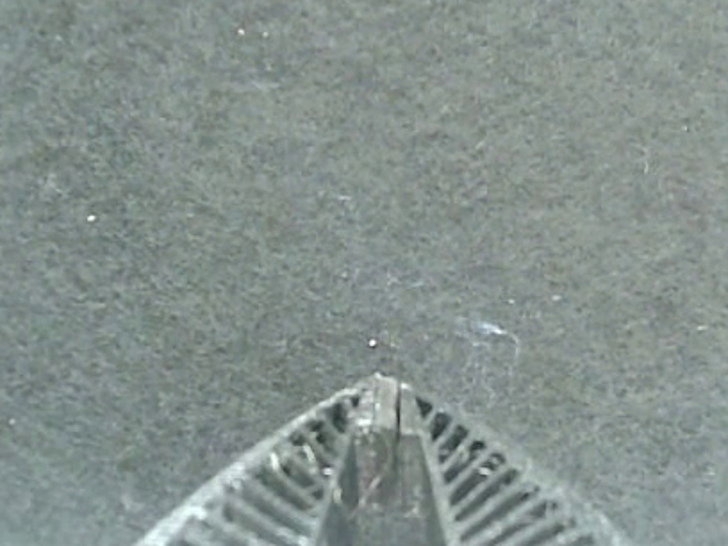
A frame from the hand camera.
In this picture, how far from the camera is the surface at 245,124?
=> roughly 0.151m
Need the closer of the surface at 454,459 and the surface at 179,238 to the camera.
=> the surface at 454,459
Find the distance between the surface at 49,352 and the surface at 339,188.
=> roughly 0.059m
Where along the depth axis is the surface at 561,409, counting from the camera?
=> roughly 0.140m
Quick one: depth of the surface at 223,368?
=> roughly 0.149m
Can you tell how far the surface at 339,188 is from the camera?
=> roughly 0.147m
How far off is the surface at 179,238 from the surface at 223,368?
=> roughly 0.026m
